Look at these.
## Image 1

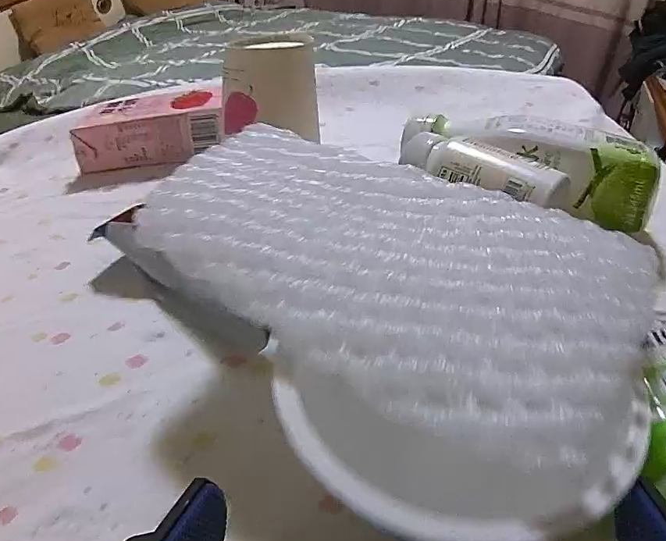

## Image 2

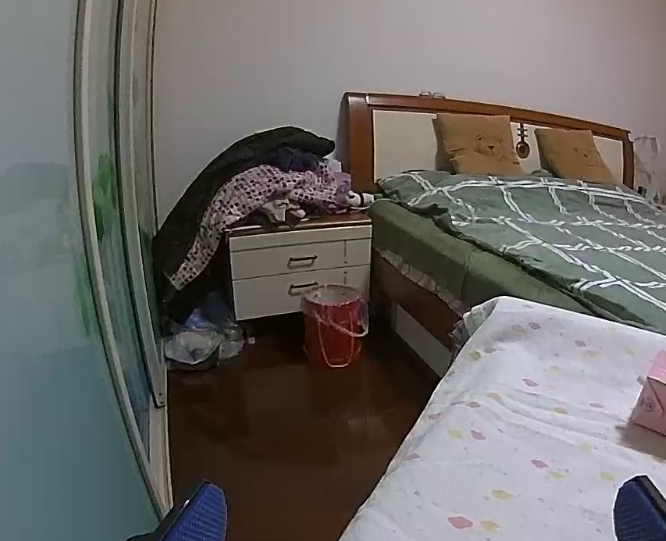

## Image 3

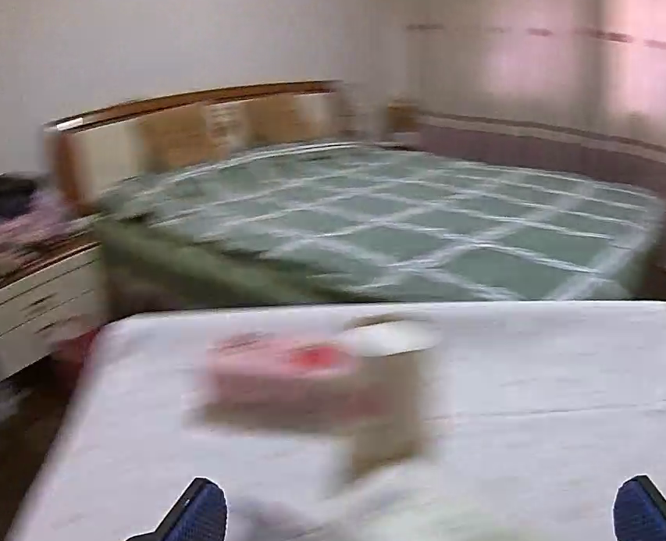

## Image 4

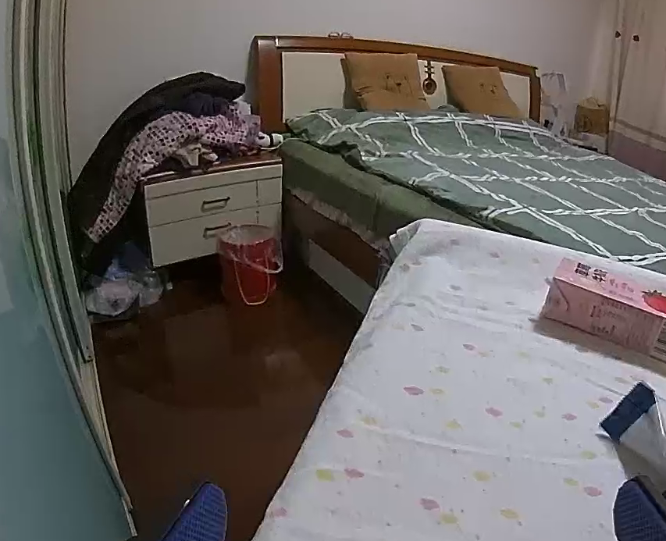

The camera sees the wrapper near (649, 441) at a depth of 21.6 cm.
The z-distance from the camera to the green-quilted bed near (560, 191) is 153.8 cm.
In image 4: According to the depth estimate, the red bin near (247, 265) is 180.7 cm from the camera.
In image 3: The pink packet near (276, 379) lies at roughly 35.4 cm from the camera.
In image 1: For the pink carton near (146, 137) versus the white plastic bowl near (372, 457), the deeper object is the pink carton.
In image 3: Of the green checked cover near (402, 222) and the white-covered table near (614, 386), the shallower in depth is the white-covered table.
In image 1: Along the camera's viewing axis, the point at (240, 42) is 27.9 cm out.
